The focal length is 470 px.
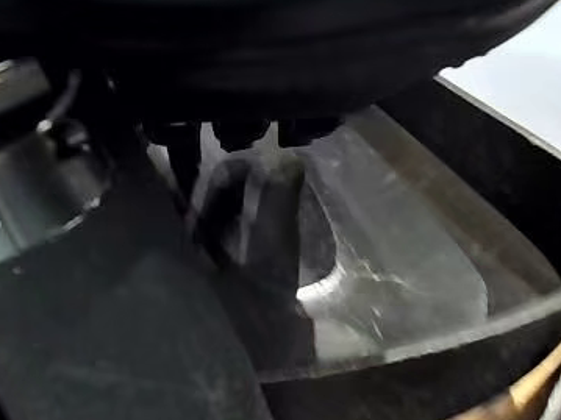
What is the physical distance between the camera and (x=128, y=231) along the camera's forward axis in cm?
6.4

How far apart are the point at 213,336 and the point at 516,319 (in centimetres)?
6.3

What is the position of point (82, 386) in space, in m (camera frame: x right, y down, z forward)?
(-0.028, 0.025, 0.061)

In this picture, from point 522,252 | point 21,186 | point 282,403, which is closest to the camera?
point 21,186

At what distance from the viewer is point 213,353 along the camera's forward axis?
74 mm

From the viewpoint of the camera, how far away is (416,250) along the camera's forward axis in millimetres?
167

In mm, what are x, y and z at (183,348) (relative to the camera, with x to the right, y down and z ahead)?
(-15, 21, 70)

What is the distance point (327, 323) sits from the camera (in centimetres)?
14.6

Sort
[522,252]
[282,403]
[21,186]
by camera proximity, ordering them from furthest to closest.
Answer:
[522,252]
[282,403]
[21,186]

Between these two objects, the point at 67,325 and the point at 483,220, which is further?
the point at 483,220

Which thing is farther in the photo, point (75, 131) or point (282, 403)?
point (282, 403)

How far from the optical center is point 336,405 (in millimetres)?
95

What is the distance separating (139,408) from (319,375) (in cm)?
3.7

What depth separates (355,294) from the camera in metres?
0.158

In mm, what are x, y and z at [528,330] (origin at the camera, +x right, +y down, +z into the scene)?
(48, 24, 104)

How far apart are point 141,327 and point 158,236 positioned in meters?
0.014

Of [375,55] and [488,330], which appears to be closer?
[375,55]

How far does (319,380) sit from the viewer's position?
3.58 inches

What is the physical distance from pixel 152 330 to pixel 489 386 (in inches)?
2.92

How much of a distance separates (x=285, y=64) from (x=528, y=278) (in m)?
0.119

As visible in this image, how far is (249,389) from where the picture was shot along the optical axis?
78 mm

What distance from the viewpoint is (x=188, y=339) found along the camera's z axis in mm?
71

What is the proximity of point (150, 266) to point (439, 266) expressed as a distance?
0.119m
